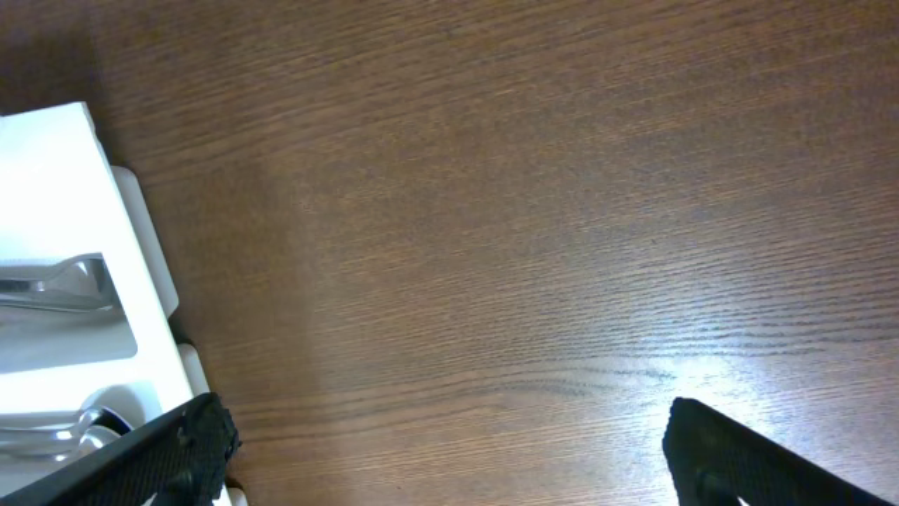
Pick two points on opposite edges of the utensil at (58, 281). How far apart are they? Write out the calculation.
Actual size ≈ 2.7 cm
Opposite edges: (58, 263), (58, 309)
Size in the image = 309 - 263 = 46 px
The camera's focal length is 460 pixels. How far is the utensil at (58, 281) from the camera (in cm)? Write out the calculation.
Depth = focal length * actual size / size in the image = 460 * 2.7 / 46 = 27.0 cm
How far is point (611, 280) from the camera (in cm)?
24.0
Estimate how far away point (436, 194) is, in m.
0.235
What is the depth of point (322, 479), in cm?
28.9
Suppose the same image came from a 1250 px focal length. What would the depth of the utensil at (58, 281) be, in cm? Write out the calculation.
Depth = focal length * actual size / size in the image = 1250 * 2.7 / 46 = 73.4 cm
